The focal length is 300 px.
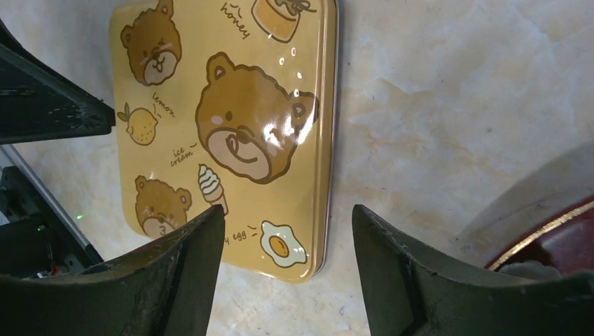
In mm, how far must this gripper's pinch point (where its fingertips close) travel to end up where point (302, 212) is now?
34

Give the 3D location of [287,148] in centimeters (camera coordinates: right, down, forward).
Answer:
(-0.6, -1.2, 17.7)

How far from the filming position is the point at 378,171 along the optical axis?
17.0 centimetres

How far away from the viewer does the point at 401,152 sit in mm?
162

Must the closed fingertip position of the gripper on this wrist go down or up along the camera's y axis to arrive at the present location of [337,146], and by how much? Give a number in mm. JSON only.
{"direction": "up", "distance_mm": 34}

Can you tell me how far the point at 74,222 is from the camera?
12.96 inches

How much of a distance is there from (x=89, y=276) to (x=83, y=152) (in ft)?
0.952

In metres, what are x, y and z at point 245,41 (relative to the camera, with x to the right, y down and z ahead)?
(-0.030, -0.075, 0.175)

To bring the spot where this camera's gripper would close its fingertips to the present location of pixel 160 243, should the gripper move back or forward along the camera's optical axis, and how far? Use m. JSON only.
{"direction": "back", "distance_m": 0.056}

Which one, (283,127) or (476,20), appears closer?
(476,20)

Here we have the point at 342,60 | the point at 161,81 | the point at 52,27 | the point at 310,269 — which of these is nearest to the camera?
the point at 342,60

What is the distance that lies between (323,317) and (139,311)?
16.5cm

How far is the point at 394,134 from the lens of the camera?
162 millimetres

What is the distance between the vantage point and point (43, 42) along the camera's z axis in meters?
0.290

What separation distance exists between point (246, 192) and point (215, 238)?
0.072 m

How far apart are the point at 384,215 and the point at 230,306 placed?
0.152m

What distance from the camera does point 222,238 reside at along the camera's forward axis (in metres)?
0.141

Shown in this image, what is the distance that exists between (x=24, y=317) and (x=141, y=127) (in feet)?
0.700

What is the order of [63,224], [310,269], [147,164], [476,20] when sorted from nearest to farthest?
[476,20]
[310,269]
[147,164]
[63,224]

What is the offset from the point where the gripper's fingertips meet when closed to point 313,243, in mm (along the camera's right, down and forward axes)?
(14, 24, 35)

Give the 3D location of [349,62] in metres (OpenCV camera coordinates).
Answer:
(0.028, -0.059, 0.166)

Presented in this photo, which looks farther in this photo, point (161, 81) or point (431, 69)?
point (161, 81)

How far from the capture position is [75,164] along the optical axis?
0.308 metres

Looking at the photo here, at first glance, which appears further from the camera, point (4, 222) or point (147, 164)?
point (4, 222)

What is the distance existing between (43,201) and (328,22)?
0.381m

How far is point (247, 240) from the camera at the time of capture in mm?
206

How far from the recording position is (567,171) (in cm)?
13.1
